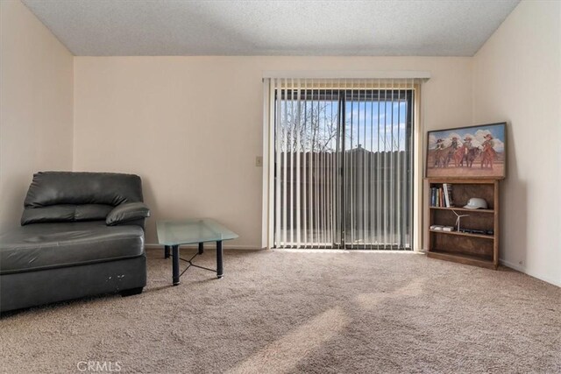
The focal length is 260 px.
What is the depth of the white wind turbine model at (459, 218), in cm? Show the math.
Edge pixels: (452, 208), (459, 232)
Actual size ~ 26.7 cm
Apparent size = sqrt((459 - 452)**2 + (232 - 208)**2) = 25 px
Distance from the camera = focal length * actual size / apparent size = 260 * 26.7 / 25 = 277.7 cm
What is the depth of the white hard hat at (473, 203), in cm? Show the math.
Edge pixels: (461, 206), (488, 206)
Actual size ~ 26.4 cm
Apparent size = 488 - 461 = 27 px
Distance from the camera = focal length * actual size / apparent size = 260 * 26.4 / 27 = 254.2 cm
